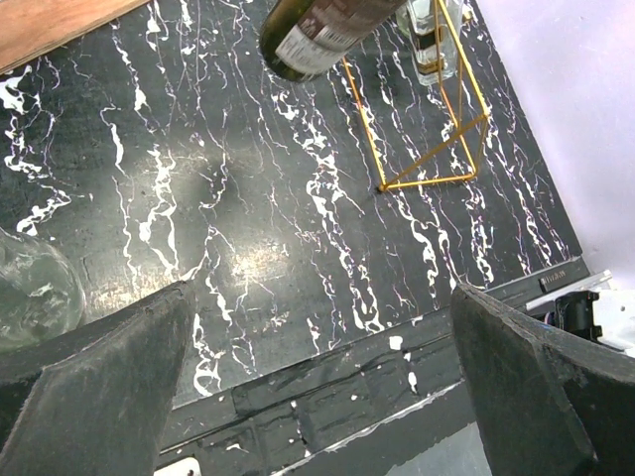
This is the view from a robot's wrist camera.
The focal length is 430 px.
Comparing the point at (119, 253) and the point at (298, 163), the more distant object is the point at (298, 163).
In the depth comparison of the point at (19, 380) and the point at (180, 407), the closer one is the point at (19, 380).
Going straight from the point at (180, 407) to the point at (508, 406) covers 15.7 in.
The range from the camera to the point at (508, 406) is 4.1 in.
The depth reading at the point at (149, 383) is 4.4 in.
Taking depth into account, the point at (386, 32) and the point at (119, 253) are 22.5 in apart.
